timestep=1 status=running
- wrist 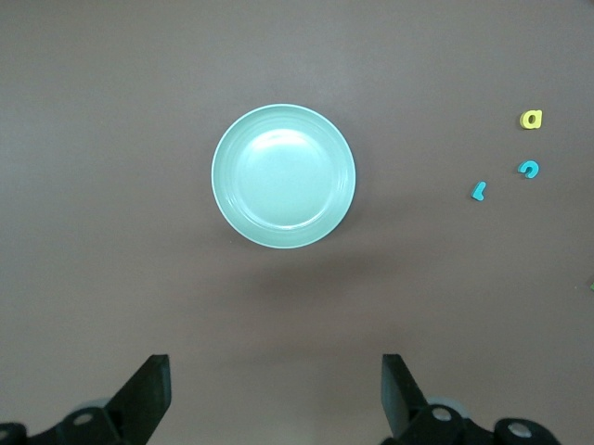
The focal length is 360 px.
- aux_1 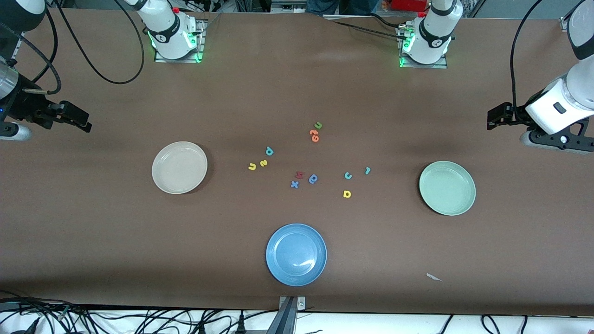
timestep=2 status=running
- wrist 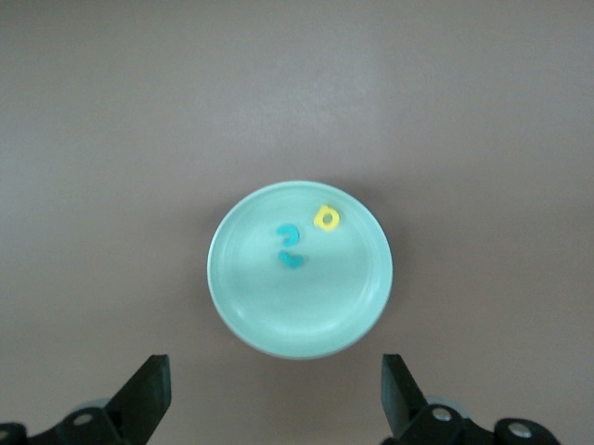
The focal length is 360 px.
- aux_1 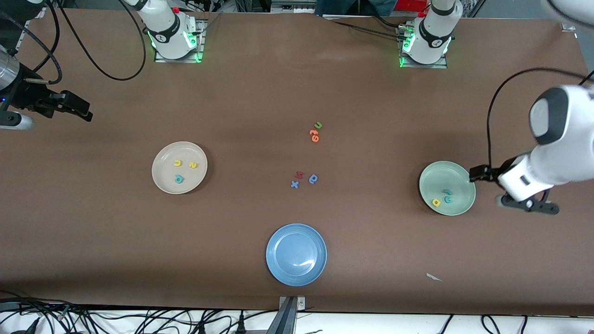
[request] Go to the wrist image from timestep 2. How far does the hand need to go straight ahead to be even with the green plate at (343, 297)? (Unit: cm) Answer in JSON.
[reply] {"answer_cm": 23.6}
